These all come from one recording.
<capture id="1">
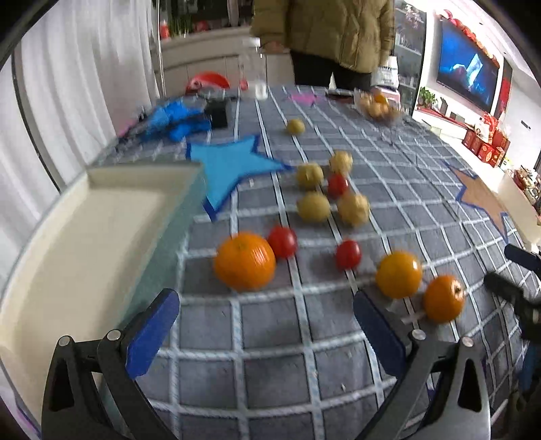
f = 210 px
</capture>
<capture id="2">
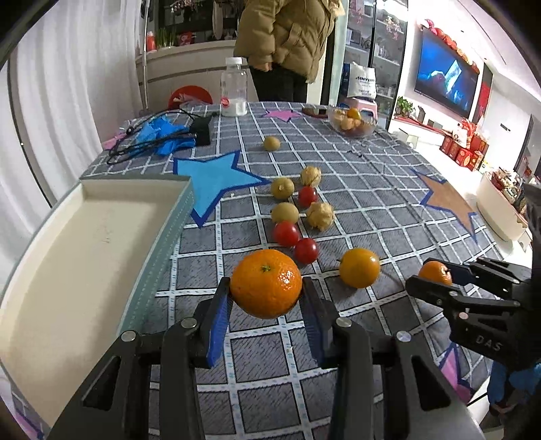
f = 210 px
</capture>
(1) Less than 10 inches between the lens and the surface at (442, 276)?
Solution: yes
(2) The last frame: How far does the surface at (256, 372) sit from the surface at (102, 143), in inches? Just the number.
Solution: 43.4
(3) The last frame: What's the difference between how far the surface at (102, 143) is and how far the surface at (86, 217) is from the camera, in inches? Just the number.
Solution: 19.7
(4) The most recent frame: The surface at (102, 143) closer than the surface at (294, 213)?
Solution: no
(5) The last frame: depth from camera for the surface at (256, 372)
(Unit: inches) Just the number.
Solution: 4.7
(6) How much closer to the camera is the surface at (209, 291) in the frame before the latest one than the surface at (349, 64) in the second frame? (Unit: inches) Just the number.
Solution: 41.4
